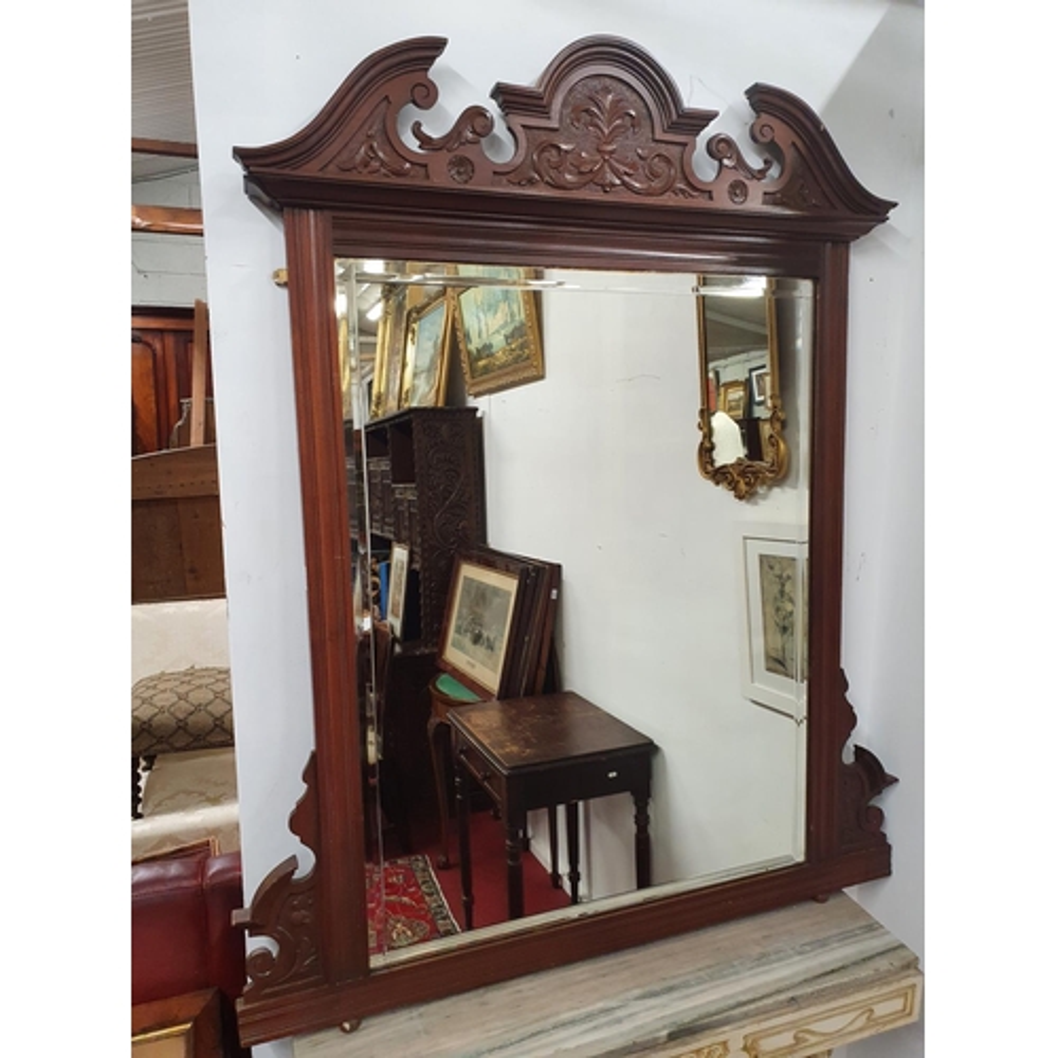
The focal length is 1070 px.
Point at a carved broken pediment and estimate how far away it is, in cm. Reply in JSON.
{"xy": [566, 144], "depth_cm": 184.3}
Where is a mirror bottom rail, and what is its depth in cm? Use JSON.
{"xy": [555, 946], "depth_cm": 198.5}
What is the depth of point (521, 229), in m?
1.862
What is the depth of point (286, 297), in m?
1.785
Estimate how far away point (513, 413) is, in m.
2.031
